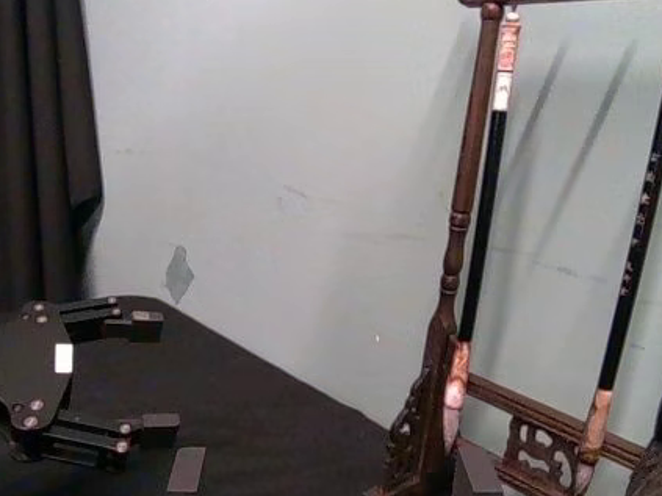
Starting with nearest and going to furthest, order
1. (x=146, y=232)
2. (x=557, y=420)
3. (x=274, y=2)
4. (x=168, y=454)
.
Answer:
(x=557, y=420)
(x=168, y=454)
(x=274, y=2)
(x=146, y=232)

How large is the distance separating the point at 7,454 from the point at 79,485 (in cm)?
7.1

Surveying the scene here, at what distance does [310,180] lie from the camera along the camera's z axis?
575 millimetres

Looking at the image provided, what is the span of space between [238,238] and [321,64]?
0.21 metres

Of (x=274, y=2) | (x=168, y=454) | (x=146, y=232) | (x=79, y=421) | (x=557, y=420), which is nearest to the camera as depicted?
(x=79, y=421)

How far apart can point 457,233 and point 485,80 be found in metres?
0.09

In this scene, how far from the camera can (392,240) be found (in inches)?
20.06

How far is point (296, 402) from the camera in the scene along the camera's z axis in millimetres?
557

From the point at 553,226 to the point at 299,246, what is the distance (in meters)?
0.26

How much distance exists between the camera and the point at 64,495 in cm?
39.7

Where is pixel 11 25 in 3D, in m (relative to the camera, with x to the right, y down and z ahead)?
(-0.424, -0.295, 0.805)

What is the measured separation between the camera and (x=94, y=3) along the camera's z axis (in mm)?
856

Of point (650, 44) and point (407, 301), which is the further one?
point (407, 301)

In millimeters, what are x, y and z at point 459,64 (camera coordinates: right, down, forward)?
(91, -130, 449)

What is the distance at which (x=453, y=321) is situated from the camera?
39.1 cm

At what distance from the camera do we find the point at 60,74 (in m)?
0.86

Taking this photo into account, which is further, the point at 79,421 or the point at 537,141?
the point at 537,141

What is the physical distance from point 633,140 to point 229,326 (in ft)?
1.53

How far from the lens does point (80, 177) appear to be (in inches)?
35.11

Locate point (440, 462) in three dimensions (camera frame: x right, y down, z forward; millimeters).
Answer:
(73, 143, 408)

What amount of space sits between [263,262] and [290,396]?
147mm

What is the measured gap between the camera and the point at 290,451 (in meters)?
0.48

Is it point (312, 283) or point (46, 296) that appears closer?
point (312, 283)
